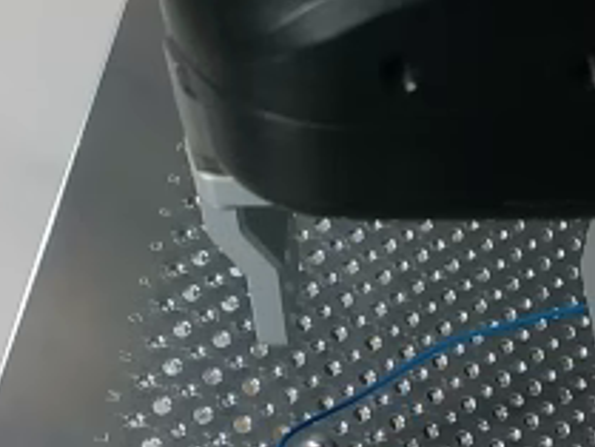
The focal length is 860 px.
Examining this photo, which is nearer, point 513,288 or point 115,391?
point 115,391

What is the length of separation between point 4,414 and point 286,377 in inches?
5.22

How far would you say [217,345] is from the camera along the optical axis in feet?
1.442

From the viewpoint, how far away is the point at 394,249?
48.9 centimetres

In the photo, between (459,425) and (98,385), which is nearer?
(98,385)

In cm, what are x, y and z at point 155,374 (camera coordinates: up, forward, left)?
(-7.3, 42.3, 6.9)

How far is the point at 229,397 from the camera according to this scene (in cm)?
43.1

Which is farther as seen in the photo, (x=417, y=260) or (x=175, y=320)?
(x=417, y=260)

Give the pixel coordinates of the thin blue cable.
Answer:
(445, 345)

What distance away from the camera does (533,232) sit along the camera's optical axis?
520mm

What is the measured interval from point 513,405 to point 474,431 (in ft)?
0.101

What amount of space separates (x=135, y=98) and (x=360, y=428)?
213 mm

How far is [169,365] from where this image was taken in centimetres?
42.9

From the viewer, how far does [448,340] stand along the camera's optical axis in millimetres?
474

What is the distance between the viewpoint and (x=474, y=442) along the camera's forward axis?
1.494 feet

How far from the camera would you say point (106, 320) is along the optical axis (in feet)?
1.403

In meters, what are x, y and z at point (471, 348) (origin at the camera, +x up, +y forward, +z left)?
(-0.070, 0.477, -0.098)

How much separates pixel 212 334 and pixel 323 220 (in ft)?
0.305
